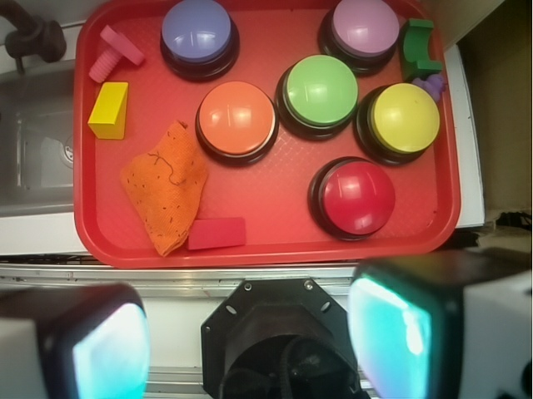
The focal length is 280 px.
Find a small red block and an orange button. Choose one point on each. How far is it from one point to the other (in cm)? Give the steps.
Small red block: at (216, 233), depth ≈ 28.4 cm
Orange button: at (236, 120), depth ≈ 26.5 cm
Offset across the image ≈ 11.3 cm
Depth offset = 28.4 - 26.5 = 1.9 cm
Total distance = sqrt(offset across the image^2 + depth offset^2) = sqrt(11.3^2 + 1.9^2) = 11.5 cm
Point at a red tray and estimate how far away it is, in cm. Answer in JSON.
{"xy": [276, 236], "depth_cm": 29.7}
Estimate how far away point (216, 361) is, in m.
0.26
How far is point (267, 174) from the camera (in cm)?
29.8
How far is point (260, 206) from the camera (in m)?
0.30
